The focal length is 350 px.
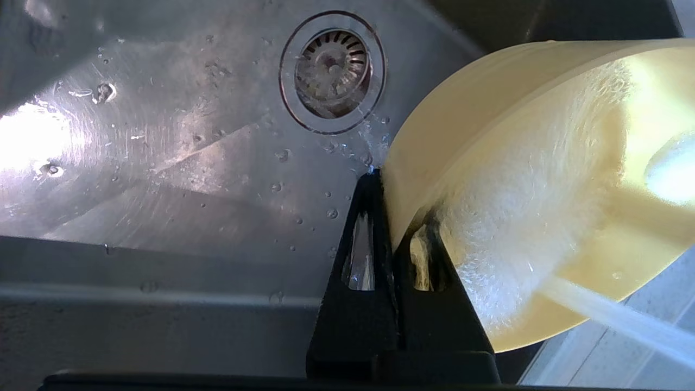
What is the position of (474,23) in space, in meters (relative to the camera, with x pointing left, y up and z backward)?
(-0.130, 0.186, -0.368)

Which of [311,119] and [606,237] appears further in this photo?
[311,119]

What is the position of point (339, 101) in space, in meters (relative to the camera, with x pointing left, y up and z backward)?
(0.011, 0.098, -0.350)

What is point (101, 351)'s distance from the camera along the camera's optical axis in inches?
10.73

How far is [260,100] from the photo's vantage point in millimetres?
309

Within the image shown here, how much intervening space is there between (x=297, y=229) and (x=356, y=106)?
5.78 inches

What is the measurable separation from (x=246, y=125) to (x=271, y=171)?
5.3 cm

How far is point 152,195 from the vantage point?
295 mm

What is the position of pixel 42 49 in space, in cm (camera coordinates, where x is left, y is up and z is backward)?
(19.7, 9.7, -22.2)

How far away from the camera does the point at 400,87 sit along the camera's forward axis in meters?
0.373

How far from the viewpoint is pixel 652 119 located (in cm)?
13.2

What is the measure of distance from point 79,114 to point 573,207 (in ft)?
1.030

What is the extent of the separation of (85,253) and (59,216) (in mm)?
37

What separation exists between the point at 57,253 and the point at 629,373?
0.633m

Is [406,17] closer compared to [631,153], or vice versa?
[631,153]

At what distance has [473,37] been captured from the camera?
1.247 ft

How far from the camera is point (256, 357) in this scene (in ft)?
1.145

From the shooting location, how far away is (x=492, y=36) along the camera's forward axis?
0.380m

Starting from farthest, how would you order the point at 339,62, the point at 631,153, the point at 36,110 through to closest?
the point at 339,62 → the point at 36,110 → the point at 631,153

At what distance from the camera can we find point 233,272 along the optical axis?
1.202ft

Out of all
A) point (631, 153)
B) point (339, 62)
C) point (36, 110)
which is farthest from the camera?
point (339, 62)

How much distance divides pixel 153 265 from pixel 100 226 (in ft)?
0.190
